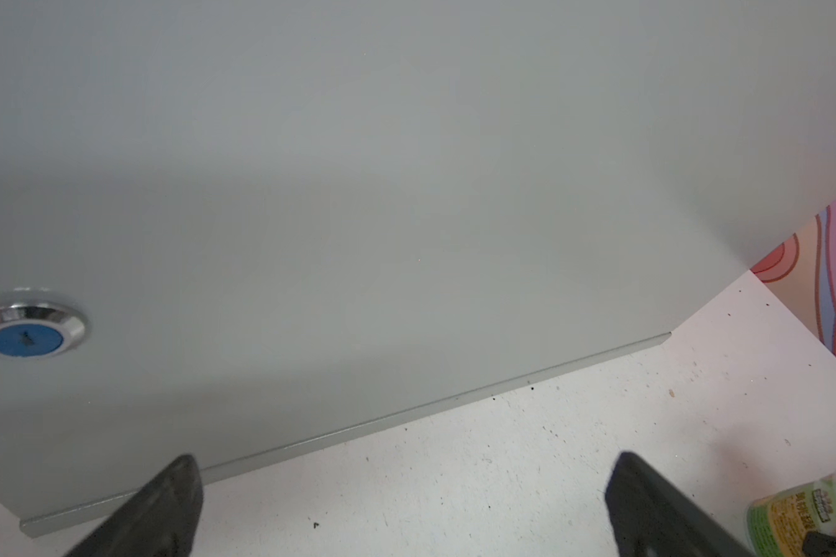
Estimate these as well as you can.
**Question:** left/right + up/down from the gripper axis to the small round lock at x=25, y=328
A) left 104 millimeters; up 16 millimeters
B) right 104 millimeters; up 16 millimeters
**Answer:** A) left 104 millimeters; up 16 millimeters

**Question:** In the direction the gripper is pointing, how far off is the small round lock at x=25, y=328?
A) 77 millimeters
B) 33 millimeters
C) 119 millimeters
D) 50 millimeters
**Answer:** B) 33 millimeters

